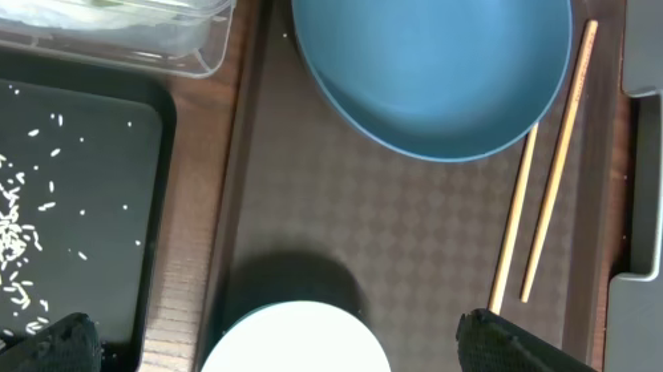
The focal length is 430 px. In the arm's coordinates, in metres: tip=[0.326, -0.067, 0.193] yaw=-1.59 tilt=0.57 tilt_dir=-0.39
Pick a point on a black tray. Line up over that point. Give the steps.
Black tray: pixel (108, 172)
Where the gripper would land: (206, 250)
Error right in the picture ≈ -0.065 m
Error up in the picture ≈ 0.052 m
Picture right, in the arm's axes = (cos(yaw), sin(yaw)) = (cos(-1.59), sin(-1.59)) = (-0.019, -1.000)
Picture up, in the arm's axes = (-sin(yaw), cos(yaw)) = (1.000, -0.019)
Move = error right × picture right + error up × picture up = -0.065 × (-0.019, -1.000) + 0.052 × (1.000, -0.019) = (0.053, 0.064) m
New position = tip + move = (0.326, -0.067) + (0.053, 0.064) = (0.379, -0.003) m
Length of the move = √(0.053² + 0.064²) = 0.083 m
Lined up already (within 0.02 m)? 0.083 ≥ 0.02, so no
